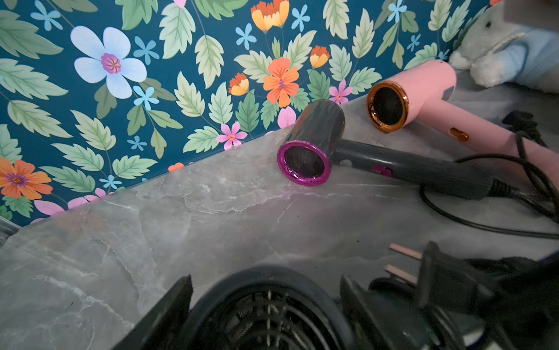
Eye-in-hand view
Subtracting the depth of the spot at pixel (89, 23) from that of the spot at pixel (435, 43) gives 15.0 cm.
When the spot at pixel (238, 28) and the spot at pixel (86, 329) are compared by camera distance, the farther is the spot at pixel (238, 28).
Between the spot at pixel (42, 260) and the spot at pixel (441, 51), the more distant from the lens is the spot at pixel (441, 51).
The Euclidean distance from the spot at pixel (441, 51) to the spot at pixel (238, 28) measures 43.1 cm.
The distance from the camera to the spot at pixel (376, 178) is 27.4 cm.
